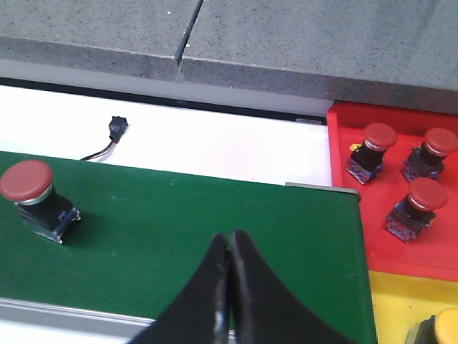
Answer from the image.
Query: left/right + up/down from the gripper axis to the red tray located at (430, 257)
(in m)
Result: right: 0.221 m, down: 0.165 m
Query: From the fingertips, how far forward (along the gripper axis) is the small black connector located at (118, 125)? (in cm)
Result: 37.9 cm
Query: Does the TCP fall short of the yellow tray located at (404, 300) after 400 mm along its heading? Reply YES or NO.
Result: NO
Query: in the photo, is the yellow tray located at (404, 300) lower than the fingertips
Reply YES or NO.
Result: YES
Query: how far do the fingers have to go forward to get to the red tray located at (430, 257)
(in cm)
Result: 23.7 cm
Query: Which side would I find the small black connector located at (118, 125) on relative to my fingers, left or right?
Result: left
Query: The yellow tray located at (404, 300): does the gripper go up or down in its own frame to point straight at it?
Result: down
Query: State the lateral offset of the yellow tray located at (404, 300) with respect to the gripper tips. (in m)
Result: right: 0.178 m
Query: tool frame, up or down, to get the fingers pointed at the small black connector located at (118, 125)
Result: down
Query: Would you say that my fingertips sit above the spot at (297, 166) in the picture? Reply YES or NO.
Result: NO
